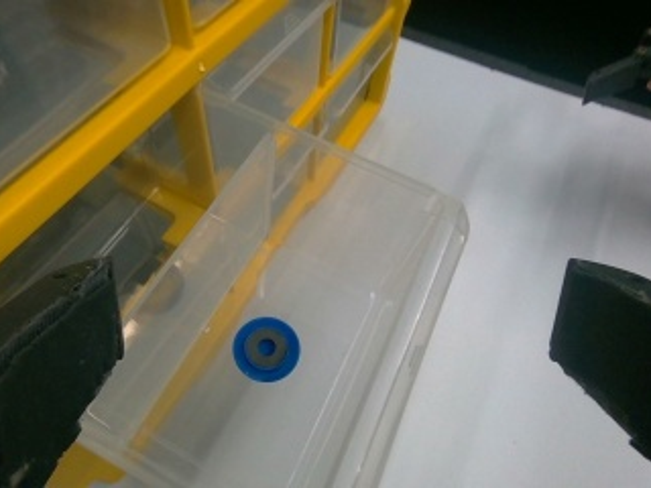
Operator: Tell me how far into the scene the spot at (x=135, y=371) sits, measured from the camera.
Robot: 137 mm
Operator: Find the distance between the spot at (x=635, y=328) and the camera.
Robot: 76 mm
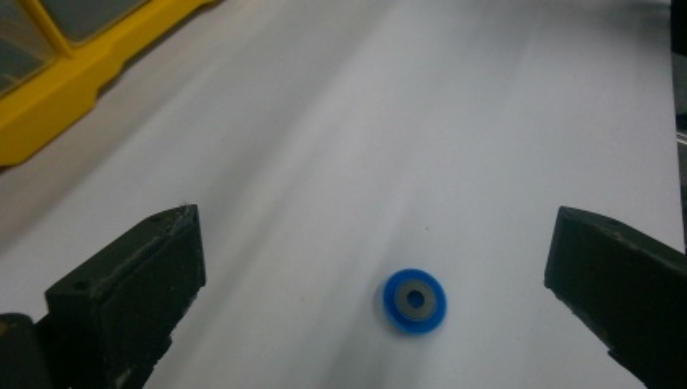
Operator: Tell me how far into the scene the spot at (x=316, y=76) sits, measured from the camera.
Robot: 240 mm
Operator: Find the distance between the spot at (x=161, y=96) and the camera.
Robot: 221 mm
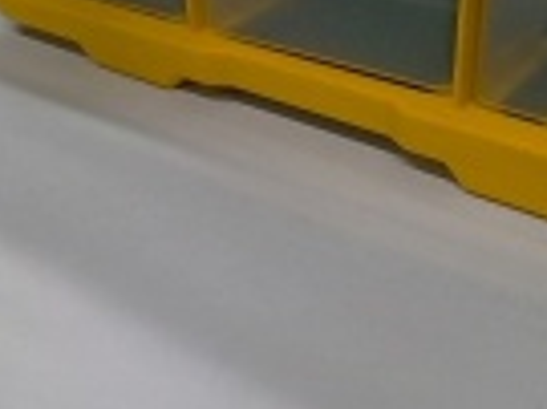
Operator: Tell me how far into the scene the spot at (x=318, y=354) sits, measured from the camera.
Robot: 248 mm
Operator: Find the distance between the spot at (x=285, y=135) and the camera.
Robot: 347 mm
